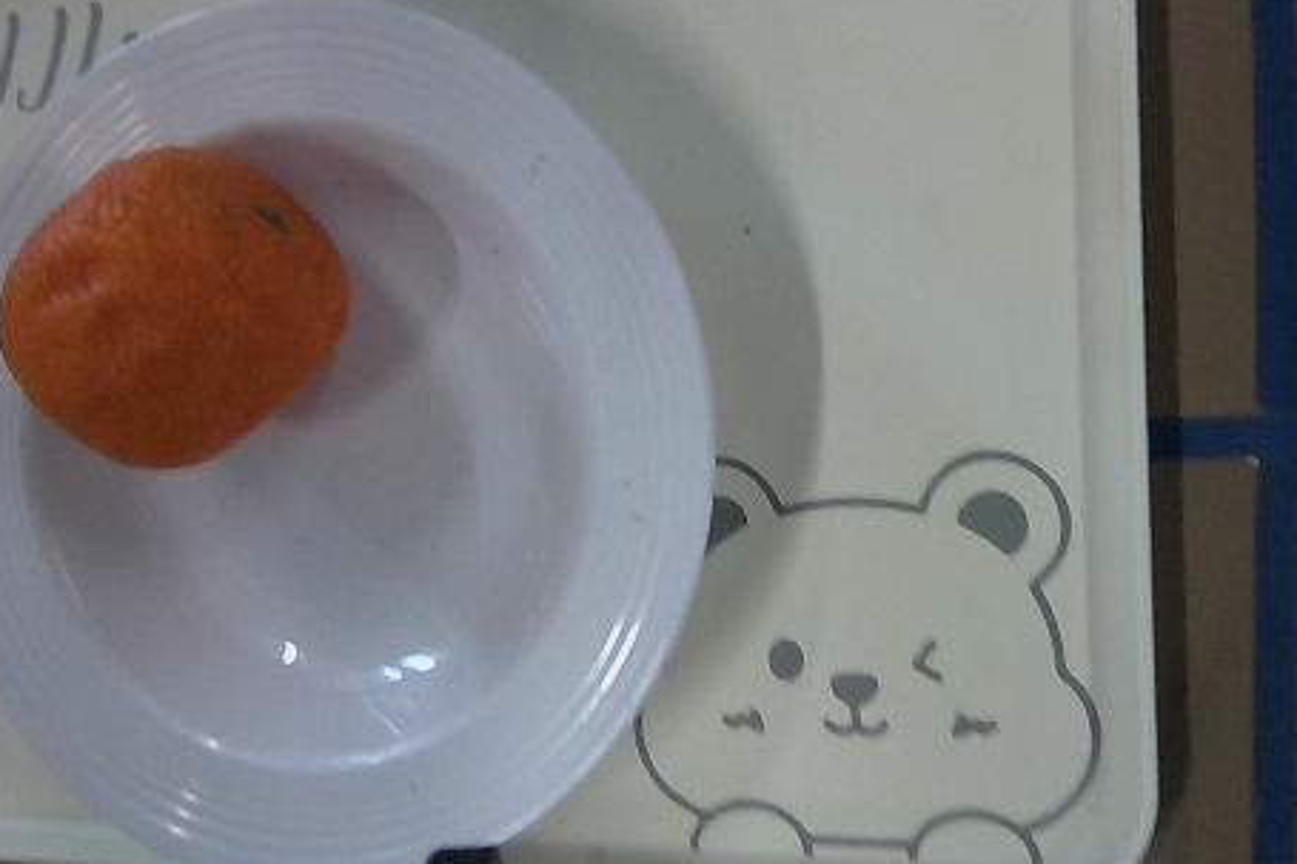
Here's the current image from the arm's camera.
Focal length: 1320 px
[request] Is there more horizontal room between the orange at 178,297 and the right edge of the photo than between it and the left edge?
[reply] yes
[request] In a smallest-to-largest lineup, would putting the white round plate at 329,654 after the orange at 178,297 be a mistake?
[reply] no
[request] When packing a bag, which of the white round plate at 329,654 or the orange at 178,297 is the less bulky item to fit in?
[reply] the orange
